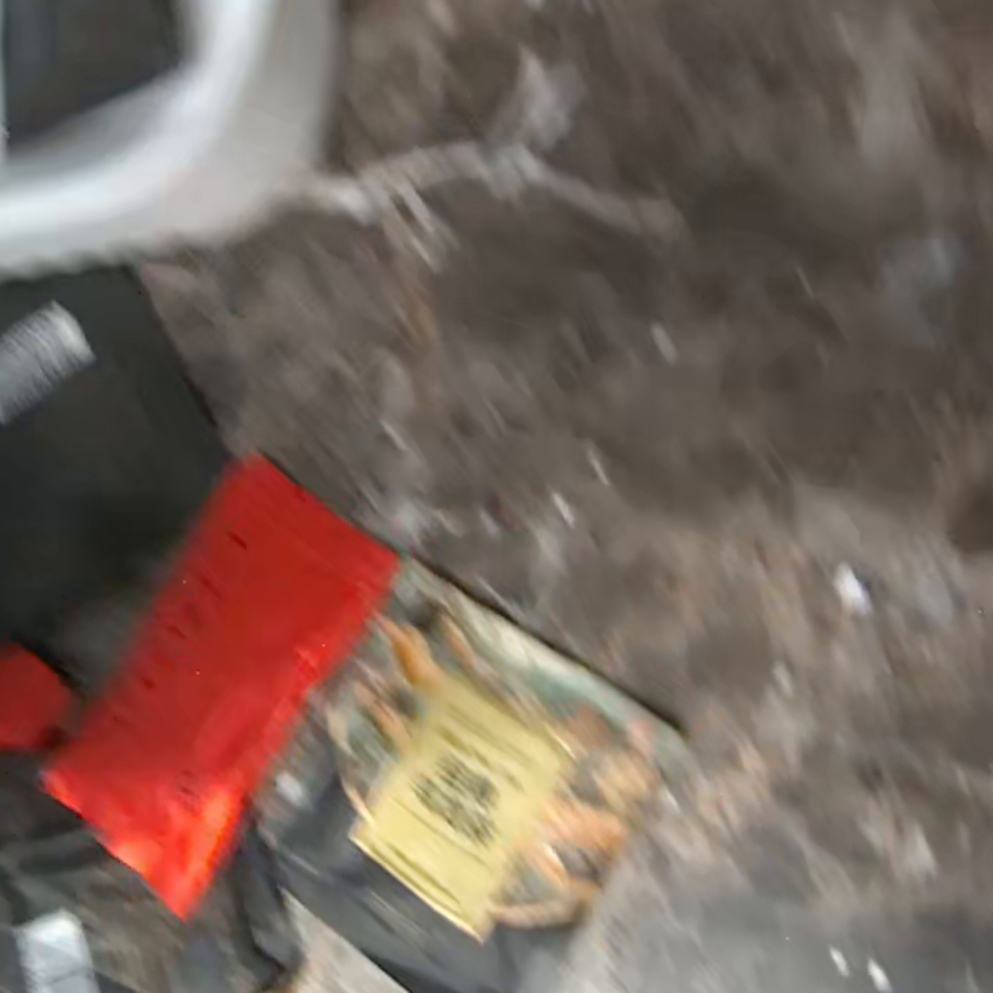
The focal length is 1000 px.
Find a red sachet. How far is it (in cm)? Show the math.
Pixel: (275, 593)
Opposite edges: (112, 852), (322, 506)
Span in the image = √((322 - 112)² + (852 - 506)²) = 405 px
Actual span ≈ 10.6 cm
Depth = focal length × actual span / span in the image = 1000 × 10.6 / 405 = 26.2 cm
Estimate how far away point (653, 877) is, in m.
0.237
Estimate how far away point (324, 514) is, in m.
0.272
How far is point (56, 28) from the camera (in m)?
0.300
